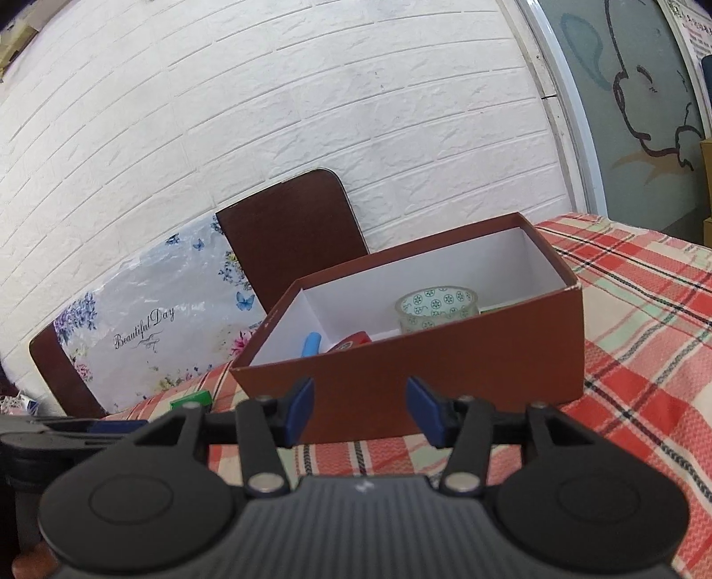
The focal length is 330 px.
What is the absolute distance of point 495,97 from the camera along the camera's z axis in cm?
50.9

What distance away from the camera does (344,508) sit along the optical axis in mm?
50

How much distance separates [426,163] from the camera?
1.757 ft

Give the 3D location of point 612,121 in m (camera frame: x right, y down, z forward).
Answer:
(0.591, -0.443, 0.529)

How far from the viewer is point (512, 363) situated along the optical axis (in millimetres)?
203

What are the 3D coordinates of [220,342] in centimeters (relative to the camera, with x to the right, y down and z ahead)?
(-25.4, 6.1, 54.8)

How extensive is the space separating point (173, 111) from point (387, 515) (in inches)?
24.66

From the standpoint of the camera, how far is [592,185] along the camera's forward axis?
1.831 feet

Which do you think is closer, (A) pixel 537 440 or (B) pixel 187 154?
(A) pixel 537 440

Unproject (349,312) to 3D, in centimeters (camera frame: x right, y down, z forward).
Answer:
(-1.8, 0.6, 41.2)

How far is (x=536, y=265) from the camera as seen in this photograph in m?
0.29

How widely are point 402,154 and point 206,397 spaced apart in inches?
19.23

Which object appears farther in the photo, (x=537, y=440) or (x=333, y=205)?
(x=333, y=205)

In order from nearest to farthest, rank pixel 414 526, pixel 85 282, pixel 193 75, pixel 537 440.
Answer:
1. pixel 414 526
2. pixel 537 440
3. pixel 193 75
4. pixel 85 282

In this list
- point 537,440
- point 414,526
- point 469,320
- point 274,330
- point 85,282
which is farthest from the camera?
point 85,282

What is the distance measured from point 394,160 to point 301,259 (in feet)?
0.75

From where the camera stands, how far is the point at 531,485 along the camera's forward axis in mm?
51

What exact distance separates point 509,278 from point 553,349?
0.568ft

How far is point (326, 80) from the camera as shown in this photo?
46.1 cm

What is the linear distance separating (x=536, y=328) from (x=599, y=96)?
742 mm

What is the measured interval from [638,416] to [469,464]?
201mm

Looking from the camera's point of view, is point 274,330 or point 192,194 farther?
point 192,194

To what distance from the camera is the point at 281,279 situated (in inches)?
21.08
